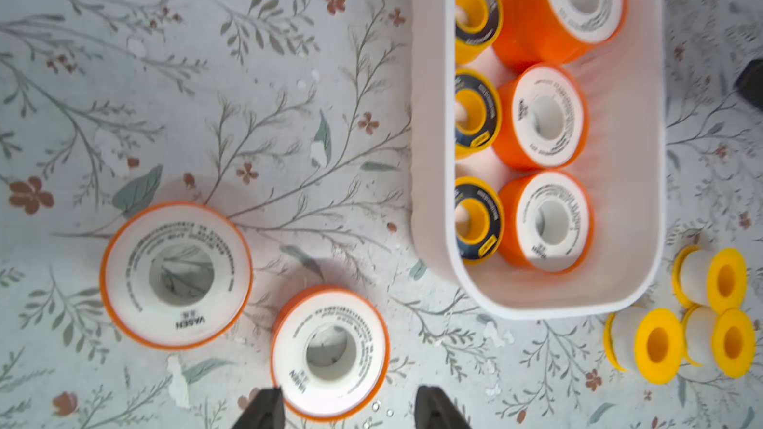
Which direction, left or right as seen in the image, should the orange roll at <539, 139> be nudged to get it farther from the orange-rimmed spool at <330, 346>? Right
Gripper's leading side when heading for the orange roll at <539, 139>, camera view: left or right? Right
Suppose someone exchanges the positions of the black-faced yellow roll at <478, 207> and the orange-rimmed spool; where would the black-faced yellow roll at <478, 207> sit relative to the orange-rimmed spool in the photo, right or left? Left
